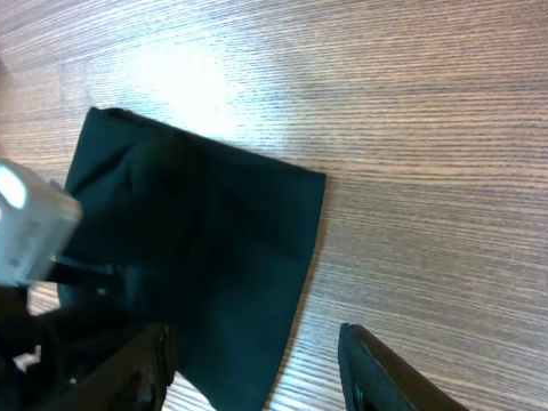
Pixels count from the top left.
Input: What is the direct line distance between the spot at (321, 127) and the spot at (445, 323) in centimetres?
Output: My estimate is 14.2 centimetres.
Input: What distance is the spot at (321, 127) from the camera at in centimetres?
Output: Approximately 24.2 centimetres.
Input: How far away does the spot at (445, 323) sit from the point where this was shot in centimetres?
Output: 22.6 centimetres, roughly.
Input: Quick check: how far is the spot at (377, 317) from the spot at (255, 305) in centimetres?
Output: Estimated: 8.8 centimetres.
